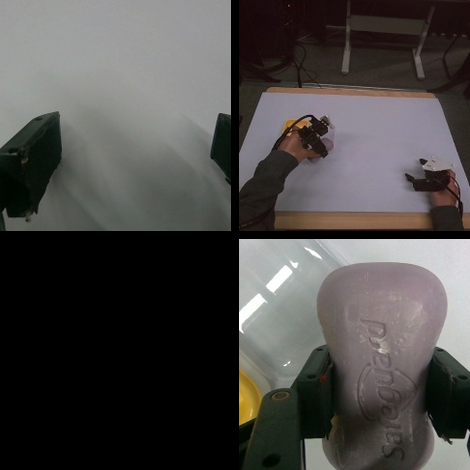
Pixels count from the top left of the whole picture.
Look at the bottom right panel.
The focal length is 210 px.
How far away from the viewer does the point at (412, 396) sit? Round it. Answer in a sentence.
That's 0.07 m.
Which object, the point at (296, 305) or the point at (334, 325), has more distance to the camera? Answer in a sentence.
The farther one is the point at (296, 305).
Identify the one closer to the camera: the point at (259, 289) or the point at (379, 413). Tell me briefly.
Looks like the point at (379, 413).
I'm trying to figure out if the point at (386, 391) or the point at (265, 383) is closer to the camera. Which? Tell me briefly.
The point at (386, 391), I think.
